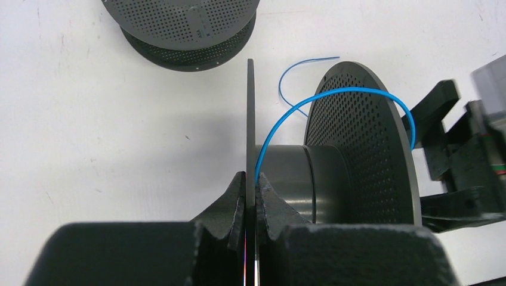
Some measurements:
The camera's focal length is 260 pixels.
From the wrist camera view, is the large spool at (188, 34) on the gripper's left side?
Yep
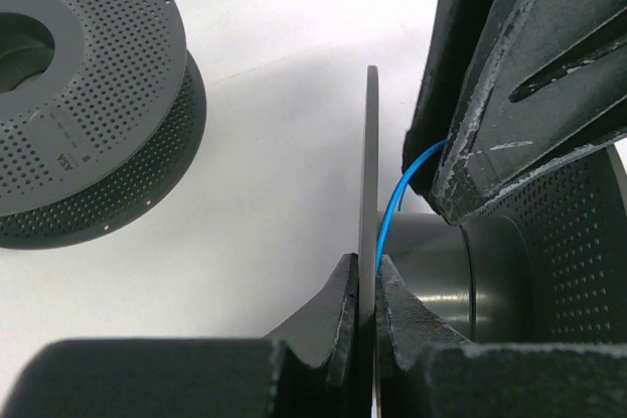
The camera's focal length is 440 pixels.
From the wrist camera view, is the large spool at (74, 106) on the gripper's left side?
Yep
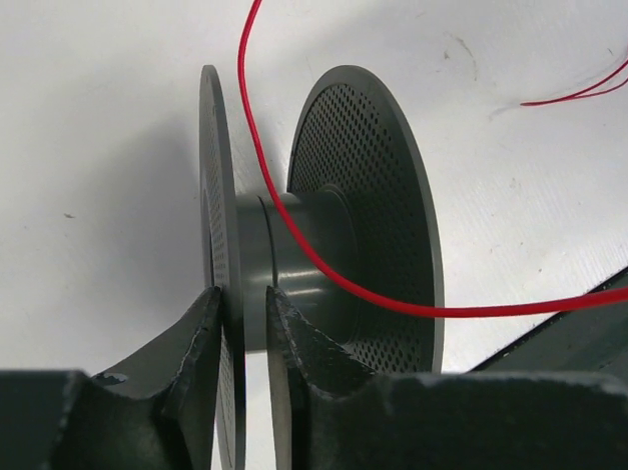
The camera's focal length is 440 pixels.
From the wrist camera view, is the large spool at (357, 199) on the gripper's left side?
Nope
